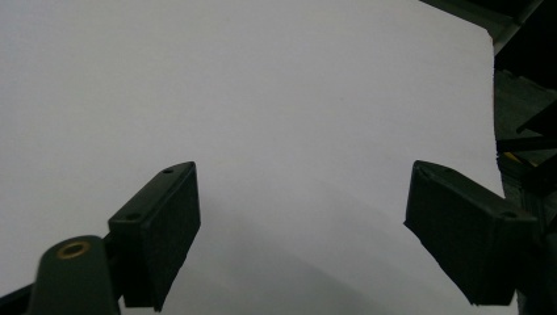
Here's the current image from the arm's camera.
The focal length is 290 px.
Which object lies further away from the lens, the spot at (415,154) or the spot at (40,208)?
spot at (415,154)
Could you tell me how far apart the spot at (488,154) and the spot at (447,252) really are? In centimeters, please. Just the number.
17.6
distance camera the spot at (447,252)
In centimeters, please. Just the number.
7.8
